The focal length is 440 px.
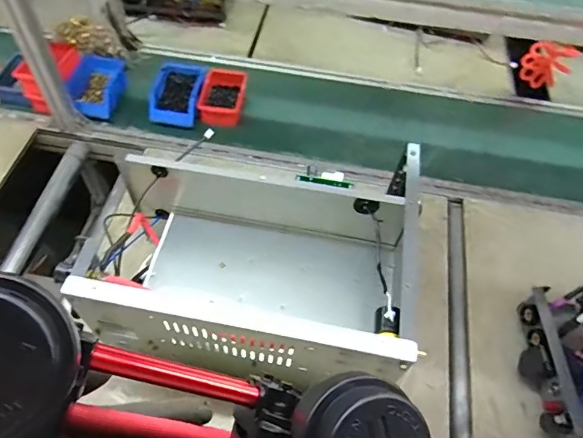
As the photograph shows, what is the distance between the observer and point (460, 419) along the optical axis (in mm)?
740

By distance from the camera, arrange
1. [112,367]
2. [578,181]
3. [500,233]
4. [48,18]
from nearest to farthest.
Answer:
[112,367], [500,233], [578,181], [48,18]

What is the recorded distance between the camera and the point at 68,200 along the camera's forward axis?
1016mm

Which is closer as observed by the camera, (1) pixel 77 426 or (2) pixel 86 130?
(1) pixel 77 426

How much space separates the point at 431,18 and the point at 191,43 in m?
0.821

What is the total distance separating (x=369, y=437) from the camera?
0.633 ft

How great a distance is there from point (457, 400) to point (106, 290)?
0.609 m

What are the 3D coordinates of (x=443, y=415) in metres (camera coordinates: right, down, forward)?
(0.254, 0.329, 0.726)

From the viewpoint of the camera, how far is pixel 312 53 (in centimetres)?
141.9

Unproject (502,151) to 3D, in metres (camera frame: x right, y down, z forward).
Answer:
(0.548, -0.171, 1.223)

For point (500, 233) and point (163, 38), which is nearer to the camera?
point (500, 233)

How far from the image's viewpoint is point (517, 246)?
0.888m

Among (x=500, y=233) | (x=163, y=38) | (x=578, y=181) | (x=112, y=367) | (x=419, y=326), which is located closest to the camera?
(x=112, y=367)

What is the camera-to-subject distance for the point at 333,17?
1381 millimetres

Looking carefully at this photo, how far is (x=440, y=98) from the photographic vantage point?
1198 mm

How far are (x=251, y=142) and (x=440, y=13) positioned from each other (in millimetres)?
486

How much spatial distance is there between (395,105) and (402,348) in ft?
2.708

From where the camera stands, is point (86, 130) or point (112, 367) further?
point (86, 130)

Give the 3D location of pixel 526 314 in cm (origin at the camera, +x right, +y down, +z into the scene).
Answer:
(41.7, 17.2, 80.2)

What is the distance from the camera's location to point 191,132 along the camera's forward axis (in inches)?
42.37

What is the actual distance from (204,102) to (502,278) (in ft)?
2.521

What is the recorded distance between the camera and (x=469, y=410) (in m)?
0.741

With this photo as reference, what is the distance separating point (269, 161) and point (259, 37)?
520 mm
